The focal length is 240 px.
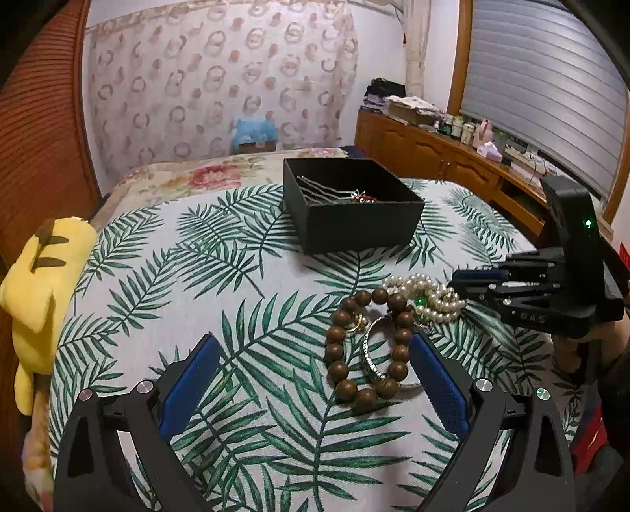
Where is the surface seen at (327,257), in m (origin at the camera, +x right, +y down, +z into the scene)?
(0.012, -0.010, 0.238)

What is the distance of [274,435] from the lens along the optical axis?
0.389ft

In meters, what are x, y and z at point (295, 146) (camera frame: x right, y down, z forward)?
(-0.178, -1.093, 1.984)

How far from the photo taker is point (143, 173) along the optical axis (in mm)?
986

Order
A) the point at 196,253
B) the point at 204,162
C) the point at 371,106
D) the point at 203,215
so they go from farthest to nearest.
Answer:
the point at 371,106 > the point at 204,162 > the point at 203,215 > the point at 196,253

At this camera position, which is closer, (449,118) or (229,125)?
(449,118)

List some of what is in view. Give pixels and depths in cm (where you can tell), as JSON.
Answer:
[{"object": "green bead", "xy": [420, 302], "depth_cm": 19.7}, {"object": "wooden cabinet", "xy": [433, 153], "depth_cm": 135.0}, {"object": "floral bedspread", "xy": [204, 177], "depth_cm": 103.0}, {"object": "yellow plush toy", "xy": [39, 283]}, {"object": "black box", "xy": [354, 220], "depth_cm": 22.0}, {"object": "brown wooden bead bracelet", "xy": [366, 346]}]

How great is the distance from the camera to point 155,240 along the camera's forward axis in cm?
23.9

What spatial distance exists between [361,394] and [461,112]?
2.195m

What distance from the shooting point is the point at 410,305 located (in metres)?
0.172

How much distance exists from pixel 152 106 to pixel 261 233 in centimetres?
199.9

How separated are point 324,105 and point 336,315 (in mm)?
2190

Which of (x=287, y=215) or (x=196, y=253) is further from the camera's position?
(x=287, y=215)

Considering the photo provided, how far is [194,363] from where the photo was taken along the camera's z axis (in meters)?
0.084

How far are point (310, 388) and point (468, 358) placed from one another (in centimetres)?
13.3

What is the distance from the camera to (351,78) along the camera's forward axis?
167.6 cm

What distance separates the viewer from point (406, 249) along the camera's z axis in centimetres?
25.9

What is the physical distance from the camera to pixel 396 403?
0.138 metres
